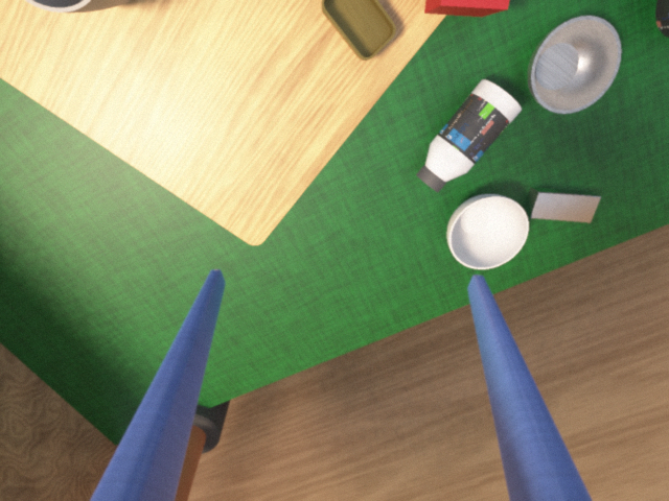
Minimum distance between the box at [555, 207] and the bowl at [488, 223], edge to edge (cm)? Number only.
1.7
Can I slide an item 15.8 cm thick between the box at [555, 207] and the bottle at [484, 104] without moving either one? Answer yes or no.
no
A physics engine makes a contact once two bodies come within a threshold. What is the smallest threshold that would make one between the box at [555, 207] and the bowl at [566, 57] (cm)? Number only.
8.3
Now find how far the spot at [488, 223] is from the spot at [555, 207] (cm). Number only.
7.1
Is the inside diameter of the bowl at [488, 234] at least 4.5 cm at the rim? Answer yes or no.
yes
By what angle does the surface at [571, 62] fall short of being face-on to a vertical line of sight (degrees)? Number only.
0
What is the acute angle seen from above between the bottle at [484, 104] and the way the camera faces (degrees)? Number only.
39
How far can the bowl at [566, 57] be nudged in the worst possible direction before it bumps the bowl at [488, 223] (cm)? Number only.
8.9
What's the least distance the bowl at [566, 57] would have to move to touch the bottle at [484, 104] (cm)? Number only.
1.6
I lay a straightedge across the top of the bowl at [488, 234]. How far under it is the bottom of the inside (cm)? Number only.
4.2
